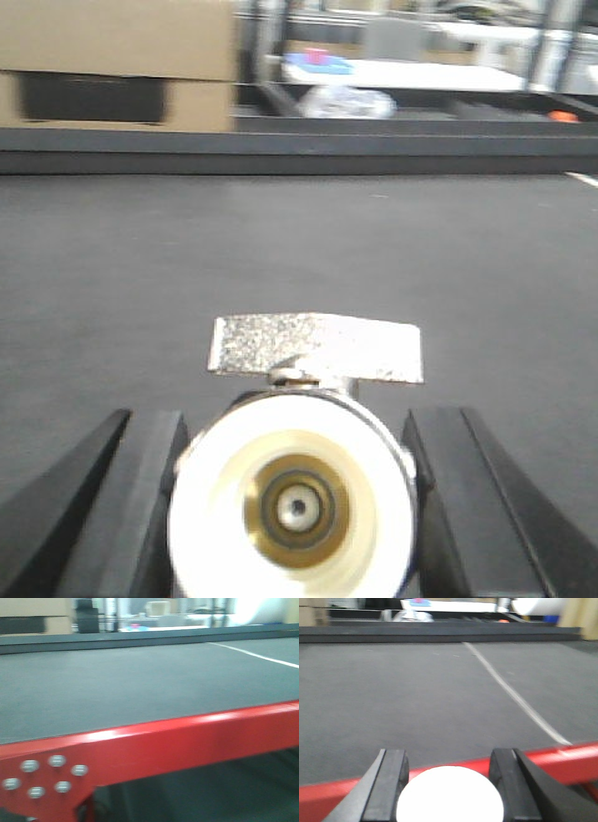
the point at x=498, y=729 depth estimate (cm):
59.4
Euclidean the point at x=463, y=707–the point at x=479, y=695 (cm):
9.4
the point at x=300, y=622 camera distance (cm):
126.7
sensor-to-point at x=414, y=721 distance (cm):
60.6
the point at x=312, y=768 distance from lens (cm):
44.2
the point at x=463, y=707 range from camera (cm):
68.4
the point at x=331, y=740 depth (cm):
52.4
